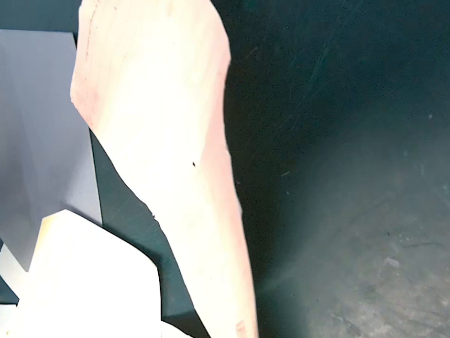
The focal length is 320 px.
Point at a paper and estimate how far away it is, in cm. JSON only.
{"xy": [22, 162], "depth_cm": 30.2}
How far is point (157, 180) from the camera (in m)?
0.210
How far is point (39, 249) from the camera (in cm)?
32.7
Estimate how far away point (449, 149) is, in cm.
12.5
